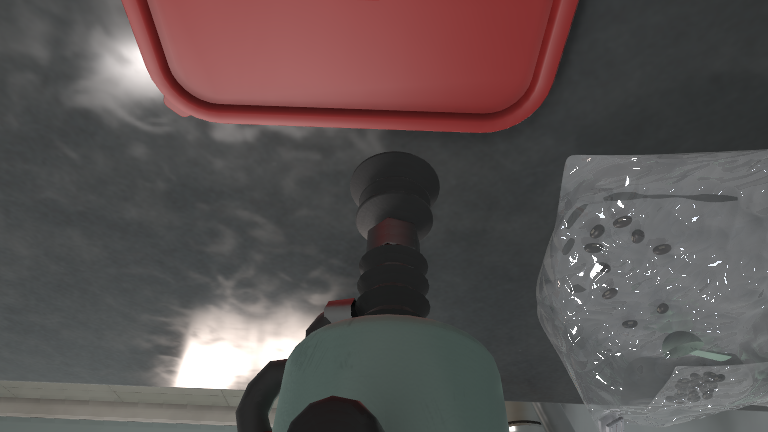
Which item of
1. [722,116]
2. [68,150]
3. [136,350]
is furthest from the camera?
[136,350]

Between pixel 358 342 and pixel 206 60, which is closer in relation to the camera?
pixel 358 342

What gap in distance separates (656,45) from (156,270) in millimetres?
330

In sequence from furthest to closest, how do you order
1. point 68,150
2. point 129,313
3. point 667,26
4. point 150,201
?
point 129,313 → point 150,201 → point 68,150 → point 667,26

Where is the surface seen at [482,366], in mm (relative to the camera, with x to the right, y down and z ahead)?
(16, 24, 72)

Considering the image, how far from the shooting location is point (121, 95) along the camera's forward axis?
0.731ft

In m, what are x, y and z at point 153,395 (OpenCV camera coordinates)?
(-1.266, 0.986, 2.453)

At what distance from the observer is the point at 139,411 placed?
2.488 meters

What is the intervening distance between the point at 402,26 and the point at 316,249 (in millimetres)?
159

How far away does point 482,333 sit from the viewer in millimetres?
365

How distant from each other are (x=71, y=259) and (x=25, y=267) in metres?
0.040

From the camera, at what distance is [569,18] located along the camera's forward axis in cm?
18.1

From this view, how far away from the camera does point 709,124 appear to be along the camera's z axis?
0.735 ft

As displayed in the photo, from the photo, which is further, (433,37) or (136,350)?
(136,350)

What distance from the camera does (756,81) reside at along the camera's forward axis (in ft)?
0.681

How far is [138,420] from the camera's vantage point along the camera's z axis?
245.7cm

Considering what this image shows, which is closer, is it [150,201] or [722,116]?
[722,116]

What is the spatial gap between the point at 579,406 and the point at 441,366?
6.400 ft

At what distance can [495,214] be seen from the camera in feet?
0.891

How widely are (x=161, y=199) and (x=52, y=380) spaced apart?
1.050 ft

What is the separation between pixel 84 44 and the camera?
0.673 ft

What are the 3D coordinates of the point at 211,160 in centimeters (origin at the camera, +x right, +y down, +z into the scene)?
(-9.6, -3.1, 25.0)

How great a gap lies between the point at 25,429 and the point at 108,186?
303.0cm
